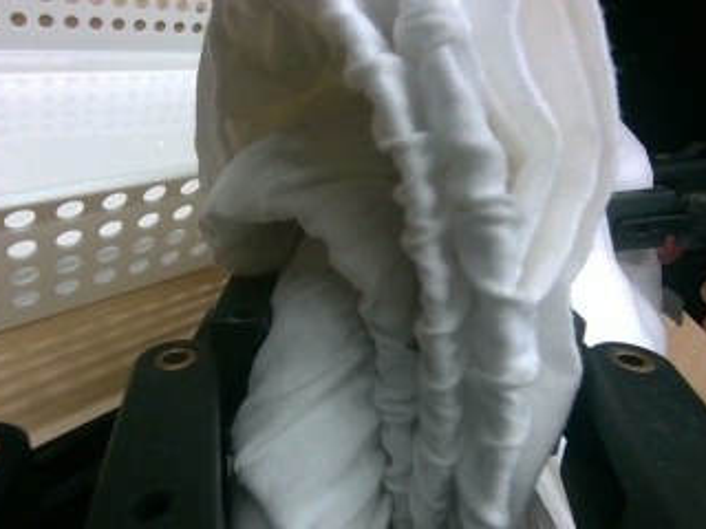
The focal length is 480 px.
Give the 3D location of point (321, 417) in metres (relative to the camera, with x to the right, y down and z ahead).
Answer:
(-0.005, 0.022, 0.068)

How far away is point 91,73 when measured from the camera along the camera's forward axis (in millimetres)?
302

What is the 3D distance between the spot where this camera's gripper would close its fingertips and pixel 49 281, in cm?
13.7

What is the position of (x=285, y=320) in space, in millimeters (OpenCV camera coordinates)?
(-11, 9, 78)

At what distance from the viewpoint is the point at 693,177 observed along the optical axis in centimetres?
20.4

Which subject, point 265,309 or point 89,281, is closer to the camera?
point 265,309

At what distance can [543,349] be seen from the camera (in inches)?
2.62

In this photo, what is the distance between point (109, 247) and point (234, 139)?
0.13 meters

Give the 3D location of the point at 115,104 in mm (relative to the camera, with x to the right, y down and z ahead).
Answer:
(-151, -102, 294)

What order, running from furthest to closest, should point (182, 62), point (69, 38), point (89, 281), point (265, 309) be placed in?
1. point (182, 62)
2. point (69, 38)
3. point (89, 281)
4. point (265, 309)

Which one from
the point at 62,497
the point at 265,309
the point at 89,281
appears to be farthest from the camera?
the point at 89,281

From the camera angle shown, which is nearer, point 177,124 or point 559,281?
point 559,281

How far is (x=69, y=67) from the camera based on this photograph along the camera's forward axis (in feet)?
0.97

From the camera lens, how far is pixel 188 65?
1.162 ft

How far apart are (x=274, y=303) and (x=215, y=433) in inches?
1.14

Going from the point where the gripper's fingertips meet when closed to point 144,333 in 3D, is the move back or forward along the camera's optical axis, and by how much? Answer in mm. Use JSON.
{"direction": "forward", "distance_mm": 98}

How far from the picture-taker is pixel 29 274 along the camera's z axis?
16.7cm

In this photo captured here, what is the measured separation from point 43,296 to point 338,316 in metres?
0.16

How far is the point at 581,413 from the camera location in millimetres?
71

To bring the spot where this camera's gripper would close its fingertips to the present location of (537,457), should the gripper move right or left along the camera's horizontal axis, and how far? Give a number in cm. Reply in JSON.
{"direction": "right", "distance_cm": 2.1}

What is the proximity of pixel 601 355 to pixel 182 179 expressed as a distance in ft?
0.50

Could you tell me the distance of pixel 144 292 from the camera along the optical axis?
0.22m

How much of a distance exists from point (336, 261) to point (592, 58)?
0.04 m

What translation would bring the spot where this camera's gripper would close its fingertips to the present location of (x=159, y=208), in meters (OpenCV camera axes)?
(-0.081, -0.029, 0.070)

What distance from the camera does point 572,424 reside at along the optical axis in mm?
73

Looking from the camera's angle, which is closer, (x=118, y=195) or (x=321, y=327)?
(x=321, y=327)

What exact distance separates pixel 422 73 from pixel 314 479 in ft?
0.18
